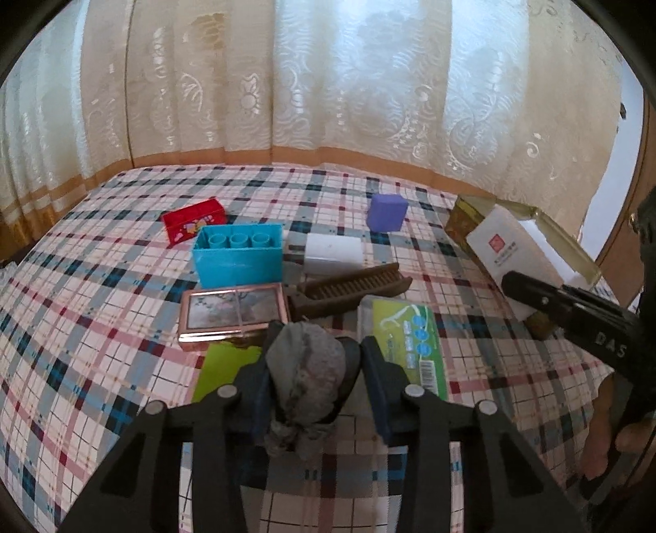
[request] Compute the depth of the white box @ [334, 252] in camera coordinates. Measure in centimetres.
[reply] 20.0 centimetres
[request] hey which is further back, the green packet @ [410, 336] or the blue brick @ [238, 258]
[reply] the blue brick
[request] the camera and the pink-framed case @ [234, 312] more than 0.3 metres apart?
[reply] no
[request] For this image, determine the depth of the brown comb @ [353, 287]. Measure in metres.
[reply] 0.185 metres
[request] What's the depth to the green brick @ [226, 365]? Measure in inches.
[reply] 4.3 inches
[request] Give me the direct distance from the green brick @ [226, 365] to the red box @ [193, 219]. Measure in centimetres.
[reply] 16.4 centimetres
